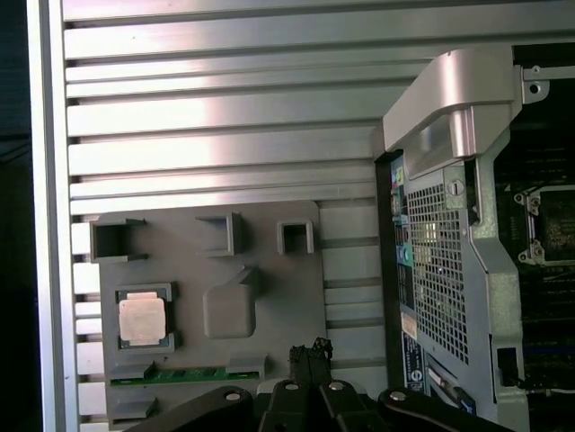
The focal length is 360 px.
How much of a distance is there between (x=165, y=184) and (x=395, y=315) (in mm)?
257

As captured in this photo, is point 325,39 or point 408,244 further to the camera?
point 325,39

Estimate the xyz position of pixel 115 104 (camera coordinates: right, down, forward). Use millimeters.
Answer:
(-174, -118, 360)

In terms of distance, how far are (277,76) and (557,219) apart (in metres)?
0.302

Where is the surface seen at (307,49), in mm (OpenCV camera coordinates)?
(22, -173, 358)

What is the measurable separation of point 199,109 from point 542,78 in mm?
283

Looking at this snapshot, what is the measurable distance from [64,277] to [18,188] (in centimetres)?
111.7

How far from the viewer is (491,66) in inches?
7.29

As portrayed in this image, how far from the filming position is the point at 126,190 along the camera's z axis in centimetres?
35.8

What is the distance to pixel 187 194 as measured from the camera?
0.356 meters

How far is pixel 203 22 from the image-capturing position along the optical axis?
360mm

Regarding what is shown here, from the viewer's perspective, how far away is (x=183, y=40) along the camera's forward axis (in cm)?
36.0

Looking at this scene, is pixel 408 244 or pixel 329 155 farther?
pixel 329 155

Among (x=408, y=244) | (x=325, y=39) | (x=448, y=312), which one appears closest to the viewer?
(x=448, y=312)

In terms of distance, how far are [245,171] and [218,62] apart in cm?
11.4

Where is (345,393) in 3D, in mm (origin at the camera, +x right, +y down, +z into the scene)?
(18, 53, 108)

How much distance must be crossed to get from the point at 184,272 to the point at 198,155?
0.383 feet

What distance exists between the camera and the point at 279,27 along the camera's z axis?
0.358 m

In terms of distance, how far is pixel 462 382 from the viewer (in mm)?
216

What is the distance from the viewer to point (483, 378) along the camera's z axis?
0.191 metres

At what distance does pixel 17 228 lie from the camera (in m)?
1.205

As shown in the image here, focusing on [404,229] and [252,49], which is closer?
[404,229]

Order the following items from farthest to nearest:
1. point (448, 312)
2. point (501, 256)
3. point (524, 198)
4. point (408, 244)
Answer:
point (524, 198) → point (408, 244) → point (448, 312) → point (501, 256)
